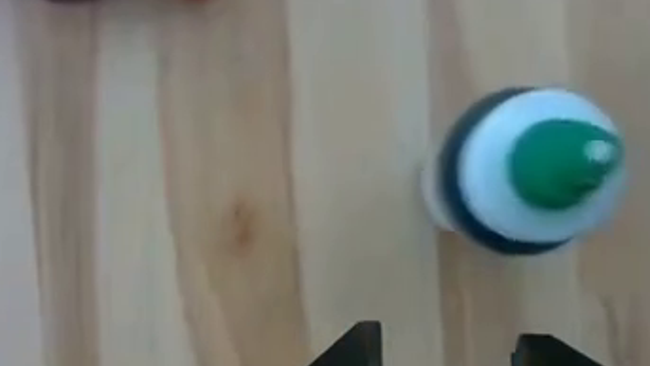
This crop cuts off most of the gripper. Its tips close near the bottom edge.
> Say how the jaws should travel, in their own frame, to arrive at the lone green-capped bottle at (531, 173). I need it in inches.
right: 0.4; up: 1.3; forward: 0.0
